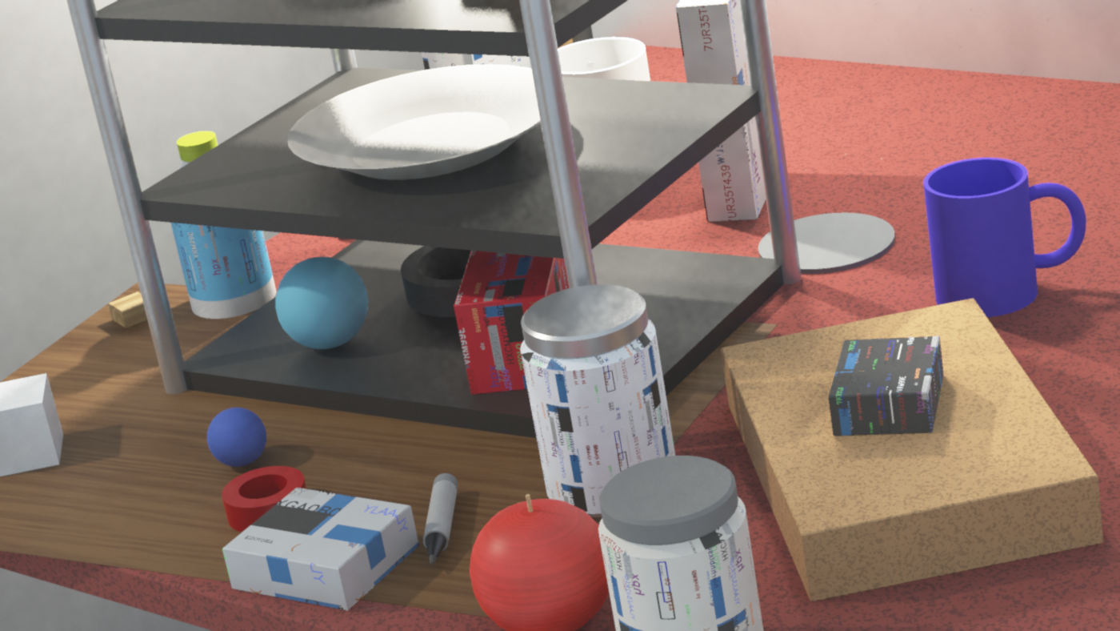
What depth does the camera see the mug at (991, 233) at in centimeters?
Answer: approx. 164 centimeters
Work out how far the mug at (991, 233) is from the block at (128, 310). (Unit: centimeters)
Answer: approx. 68 centimeters
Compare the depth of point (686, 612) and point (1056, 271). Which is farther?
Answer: point (1056, 271)
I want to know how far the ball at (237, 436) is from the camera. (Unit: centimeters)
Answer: approx. 162 centimeters
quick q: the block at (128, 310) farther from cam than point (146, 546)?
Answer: yes
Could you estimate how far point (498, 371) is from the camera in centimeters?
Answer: approx. 164 centimeters
